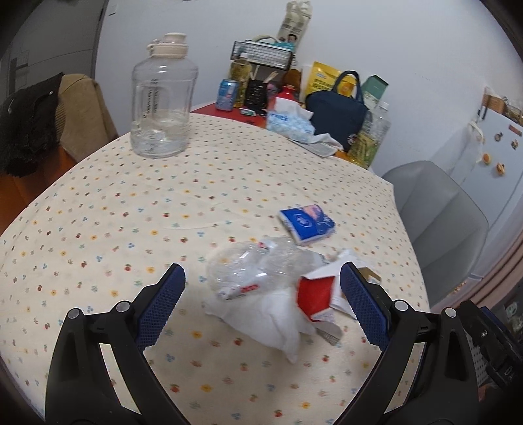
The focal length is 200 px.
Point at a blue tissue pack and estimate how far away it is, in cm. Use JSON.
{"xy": [307, 224], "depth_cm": 26.4}
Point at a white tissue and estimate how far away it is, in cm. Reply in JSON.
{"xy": [268, 319], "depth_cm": 16.6}
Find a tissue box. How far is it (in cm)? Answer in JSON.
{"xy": [289, 123], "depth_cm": 53.5}
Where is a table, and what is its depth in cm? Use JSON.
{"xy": [98, 229], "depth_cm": 18.4}
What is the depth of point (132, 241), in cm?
19.1
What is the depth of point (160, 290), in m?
0.079
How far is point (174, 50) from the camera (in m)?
0.225
